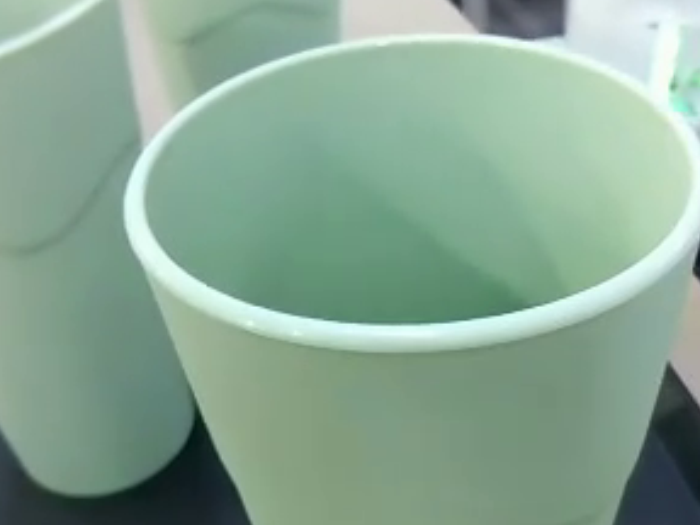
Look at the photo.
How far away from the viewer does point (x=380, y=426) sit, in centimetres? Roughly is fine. 11 cm.
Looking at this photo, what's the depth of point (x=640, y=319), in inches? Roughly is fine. 4 in.
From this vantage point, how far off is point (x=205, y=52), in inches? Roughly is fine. 12 in.
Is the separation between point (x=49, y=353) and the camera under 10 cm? No.
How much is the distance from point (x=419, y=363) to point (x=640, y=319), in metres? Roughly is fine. 0.03 m.
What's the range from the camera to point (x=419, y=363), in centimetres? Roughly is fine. 10 cm.
